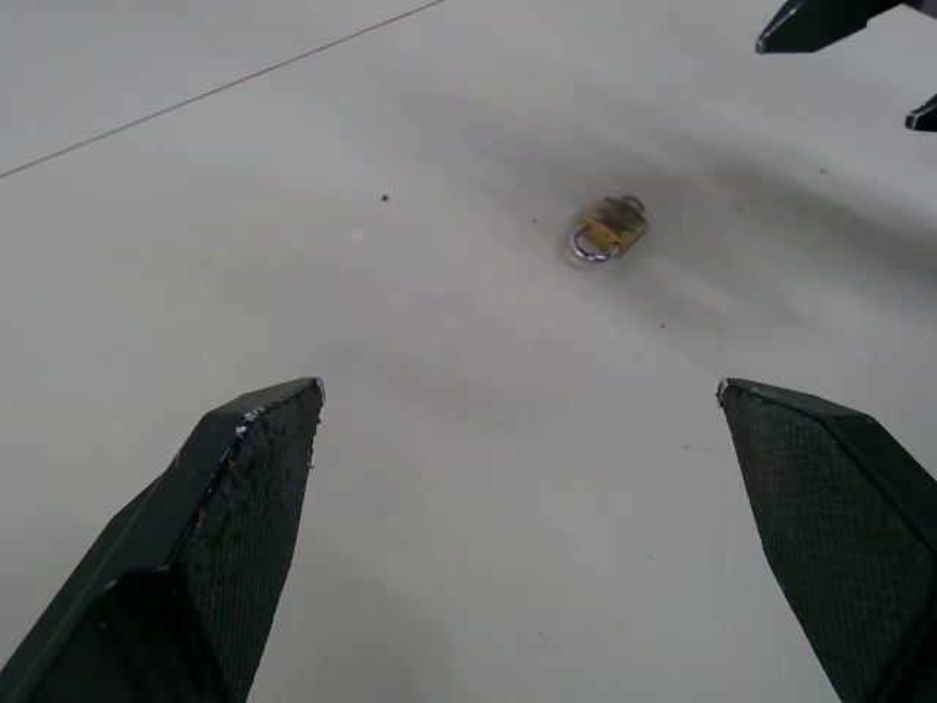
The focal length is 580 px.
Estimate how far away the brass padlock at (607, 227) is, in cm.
25.7
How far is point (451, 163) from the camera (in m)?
0.249
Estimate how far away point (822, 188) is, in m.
0.314
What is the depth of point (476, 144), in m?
0.262
